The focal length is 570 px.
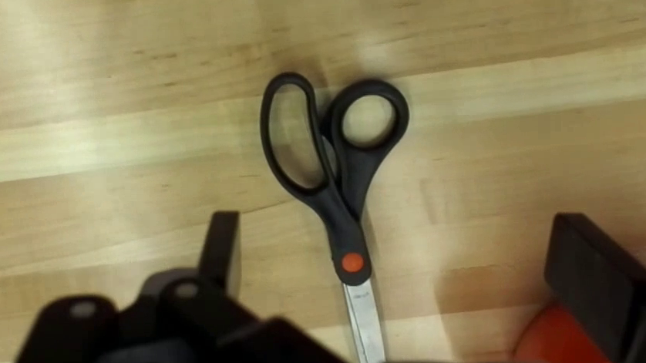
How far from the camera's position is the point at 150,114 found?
27.7 cm

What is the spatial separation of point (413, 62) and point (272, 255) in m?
0.124

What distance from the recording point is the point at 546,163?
294 millimetres

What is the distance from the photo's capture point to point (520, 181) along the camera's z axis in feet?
0.973

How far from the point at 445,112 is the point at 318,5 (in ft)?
0.267

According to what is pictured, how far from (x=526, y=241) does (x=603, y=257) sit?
0.176m

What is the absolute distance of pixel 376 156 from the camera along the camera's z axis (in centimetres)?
27.7

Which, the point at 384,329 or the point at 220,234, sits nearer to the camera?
the point at 220,234

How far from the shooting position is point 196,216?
0.294m

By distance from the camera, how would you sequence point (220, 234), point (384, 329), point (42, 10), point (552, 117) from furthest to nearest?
point (384, 329), point (552, 117), point (42, 10), point (220, 234)

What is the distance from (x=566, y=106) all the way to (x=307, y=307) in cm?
16.9

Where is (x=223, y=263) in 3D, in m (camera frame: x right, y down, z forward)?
(-0.022, 0.018, 0.124)

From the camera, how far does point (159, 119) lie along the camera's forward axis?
0.278 metres

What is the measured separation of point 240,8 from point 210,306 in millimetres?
190

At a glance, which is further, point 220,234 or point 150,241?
point 150,241

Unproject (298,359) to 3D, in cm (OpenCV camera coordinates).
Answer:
(-0.4, 2.7, 8.7)

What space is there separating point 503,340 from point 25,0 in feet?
1.000

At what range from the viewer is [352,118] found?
0.279m

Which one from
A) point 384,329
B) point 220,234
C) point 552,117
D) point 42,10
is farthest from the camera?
point 384,329

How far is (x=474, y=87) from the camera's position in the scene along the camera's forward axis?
0.280 meters

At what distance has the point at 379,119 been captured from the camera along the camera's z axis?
280mm

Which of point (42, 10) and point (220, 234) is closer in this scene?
point (220, 234)

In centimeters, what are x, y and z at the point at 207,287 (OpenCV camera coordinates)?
(-2.4, 2.2, 11.5)
